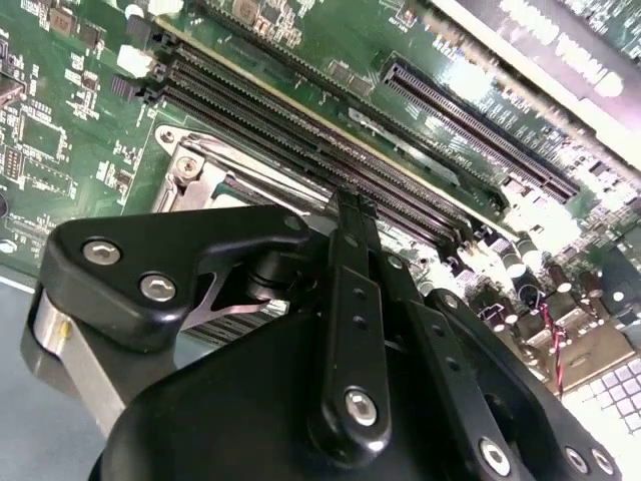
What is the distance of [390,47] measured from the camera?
0.438 feet

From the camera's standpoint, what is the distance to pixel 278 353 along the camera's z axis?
0.074 meters

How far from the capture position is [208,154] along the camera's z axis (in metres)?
0.158

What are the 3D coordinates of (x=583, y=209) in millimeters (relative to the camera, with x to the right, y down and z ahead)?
(113, -12, 168)

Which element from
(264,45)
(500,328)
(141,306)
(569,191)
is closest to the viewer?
(141,306)

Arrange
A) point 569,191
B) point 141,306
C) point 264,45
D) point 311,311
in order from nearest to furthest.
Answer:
point 141,306 → point 311,311 → point 264,45 → point 569,191

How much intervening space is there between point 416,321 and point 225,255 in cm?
4.7

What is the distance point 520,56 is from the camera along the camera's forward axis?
69mm

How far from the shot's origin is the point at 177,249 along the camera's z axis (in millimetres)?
82

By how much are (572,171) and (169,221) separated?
6.01 inches

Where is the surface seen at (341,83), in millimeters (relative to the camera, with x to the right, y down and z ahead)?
(8, -55, 141)

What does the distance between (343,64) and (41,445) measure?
11.10 inches

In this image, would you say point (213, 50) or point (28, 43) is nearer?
point (213, 50)

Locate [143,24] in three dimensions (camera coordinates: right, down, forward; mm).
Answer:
(-52, -64, 117)

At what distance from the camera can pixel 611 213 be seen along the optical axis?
168 mm

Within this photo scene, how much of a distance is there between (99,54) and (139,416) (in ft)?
0.447

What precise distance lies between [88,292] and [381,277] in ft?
0.243

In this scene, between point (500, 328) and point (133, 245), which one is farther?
point (500, 328)

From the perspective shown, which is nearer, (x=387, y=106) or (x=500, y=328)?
(x=387, y=106)

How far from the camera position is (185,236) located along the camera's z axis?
8.7cm

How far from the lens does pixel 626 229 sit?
0.173m

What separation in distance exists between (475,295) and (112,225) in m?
0.175

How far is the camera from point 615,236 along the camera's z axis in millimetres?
175
